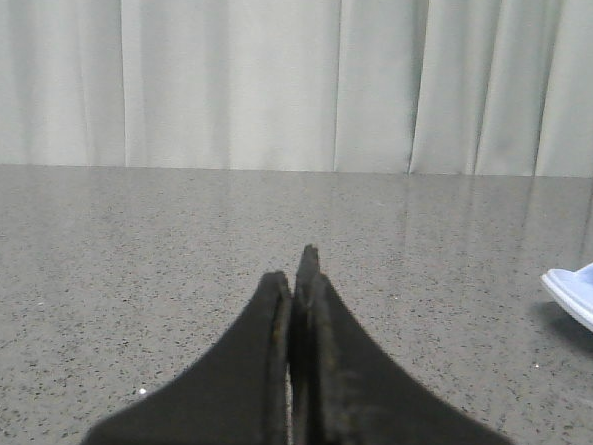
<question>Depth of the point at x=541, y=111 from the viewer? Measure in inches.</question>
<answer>It's roughly 29.1 in from the lens.</answer>
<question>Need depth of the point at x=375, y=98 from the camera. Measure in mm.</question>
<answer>Its depth is about 711 mm.</answer>
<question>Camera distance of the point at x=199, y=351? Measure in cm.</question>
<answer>Maybe 30.4 cm.</answer>
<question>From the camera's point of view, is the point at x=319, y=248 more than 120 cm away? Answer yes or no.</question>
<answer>No.</answer>
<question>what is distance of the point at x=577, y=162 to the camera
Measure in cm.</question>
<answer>Around 75.5 cm.</answer>
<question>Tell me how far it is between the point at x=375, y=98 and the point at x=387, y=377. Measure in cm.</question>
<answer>Estimated: 67.5 cm.</answer>
